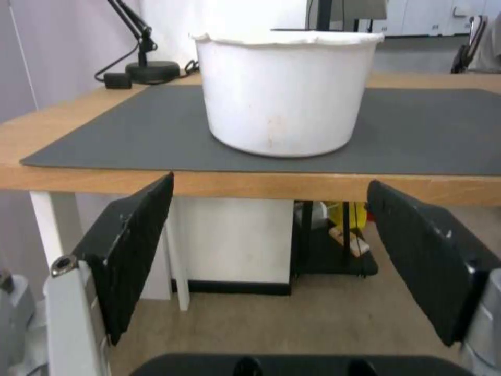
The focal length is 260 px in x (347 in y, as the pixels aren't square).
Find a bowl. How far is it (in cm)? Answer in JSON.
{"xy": [287, 94], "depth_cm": 25.5}
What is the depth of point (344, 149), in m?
0.32
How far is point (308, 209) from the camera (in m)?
1.26
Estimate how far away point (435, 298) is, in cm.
8.5
